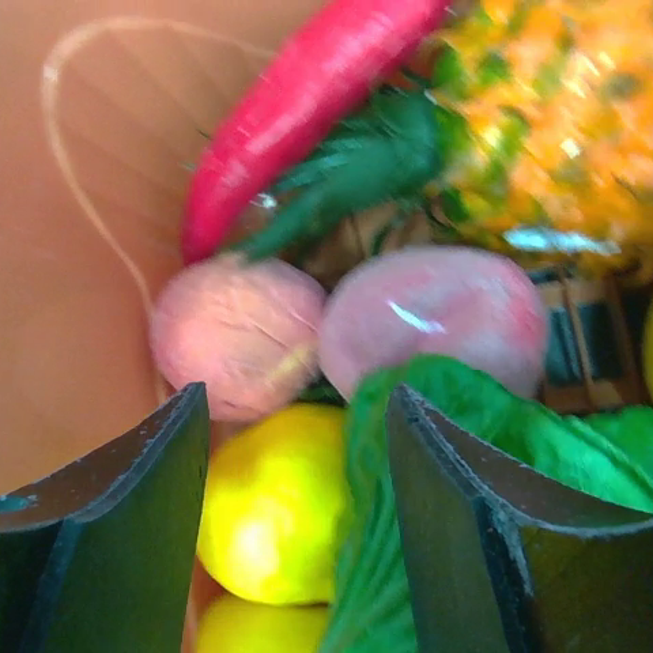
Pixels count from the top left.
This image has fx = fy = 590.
After a horizontal flip of the picture, which one should I tell a viewer is the leftmost, the red chilli located at (363, 34) or the pineapple located at (572, 132)?
=> the pineapple
Moving leftward in the image from the pineapple located at (572, 132), is the gripper heading toward or away from the red chilli located at (363, 34)?
=> toward
